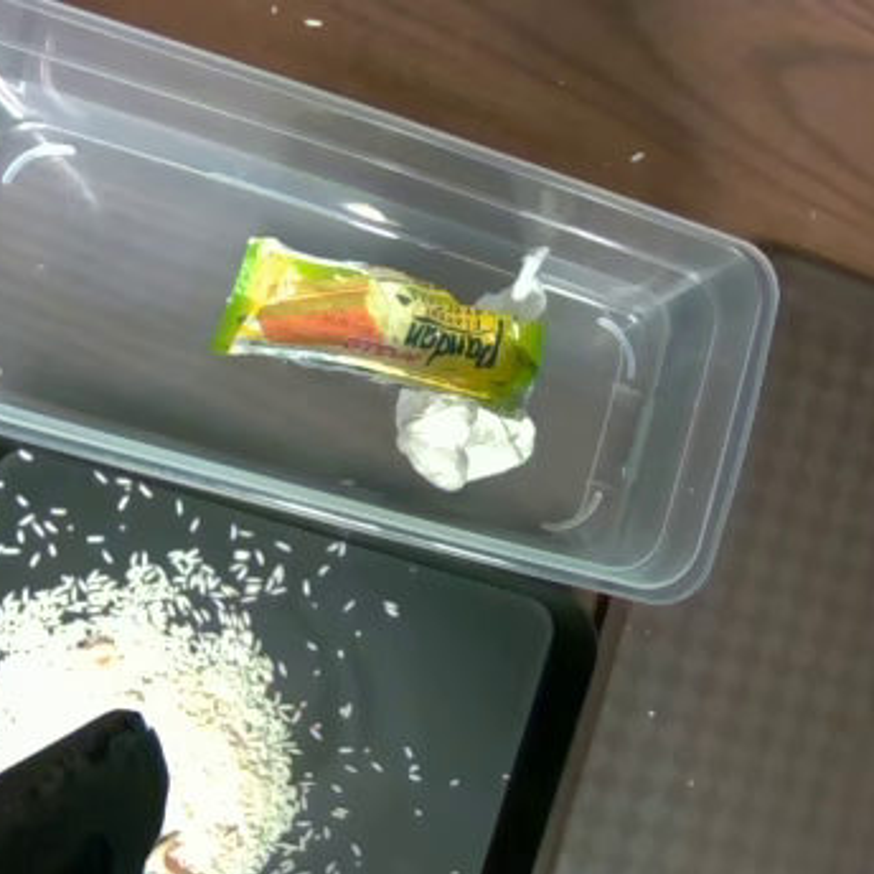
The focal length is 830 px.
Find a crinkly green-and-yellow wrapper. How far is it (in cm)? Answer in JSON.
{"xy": [321, 313], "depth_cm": 33.7}
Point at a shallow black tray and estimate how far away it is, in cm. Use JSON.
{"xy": [491, 638], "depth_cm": 37.5}
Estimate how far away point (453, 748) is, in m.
0.37
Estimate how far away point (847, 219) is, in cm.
41.8
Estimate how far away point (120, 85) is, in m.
0.33
